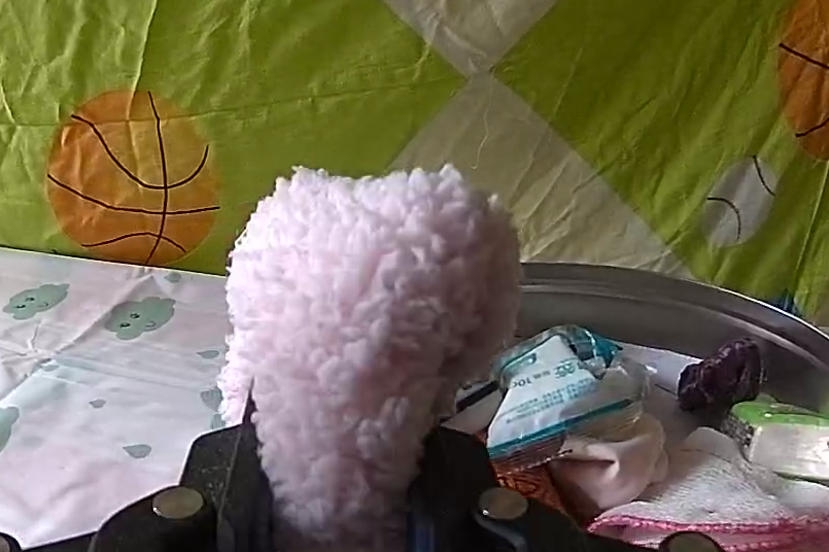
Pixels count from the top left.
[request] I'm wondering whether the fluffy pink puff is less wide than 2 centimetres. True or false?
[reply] False.
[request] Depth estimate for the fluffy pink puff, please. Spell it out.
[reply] Nine centimetres.
